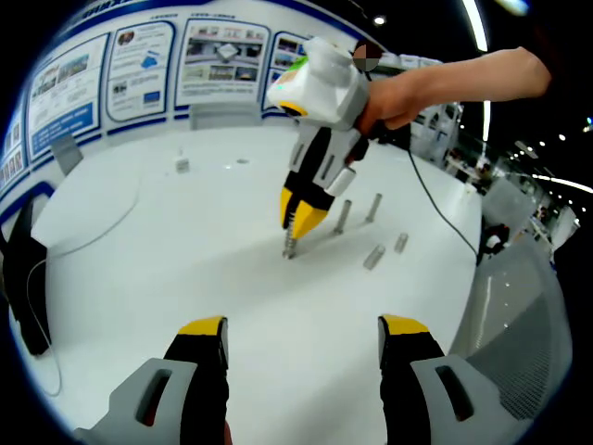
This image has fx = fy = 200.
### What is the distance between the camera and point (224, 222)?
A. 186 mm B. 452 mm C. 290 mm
C

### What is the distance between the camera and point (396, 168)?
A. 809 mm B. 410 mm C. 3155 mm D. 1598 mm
A

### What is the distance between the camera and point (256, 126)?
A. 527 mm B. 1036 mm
B

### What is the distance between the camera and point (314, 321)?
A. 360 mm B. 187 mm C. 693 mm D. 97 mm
B

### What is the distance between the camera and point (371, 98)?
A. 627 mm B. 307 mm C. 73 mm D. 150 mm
D

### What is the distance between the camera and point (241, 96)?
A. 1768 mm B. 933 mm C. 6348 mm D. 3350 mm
A

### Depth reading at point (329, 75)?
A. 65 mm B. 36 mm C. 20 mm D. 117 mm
D

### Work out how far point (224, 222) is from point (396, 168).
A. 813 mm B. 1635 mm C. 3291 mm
A

